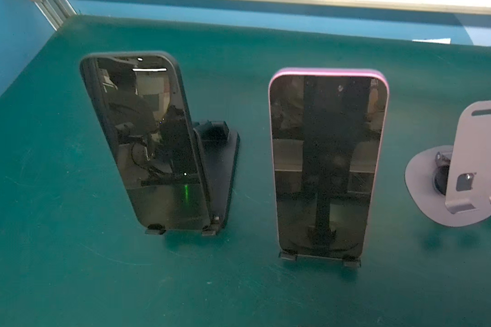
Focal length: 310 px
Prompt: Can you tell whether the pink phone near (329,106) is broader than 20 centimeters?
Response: nope

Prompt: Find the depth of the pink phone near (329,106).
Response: Around 18.4 centimeters.

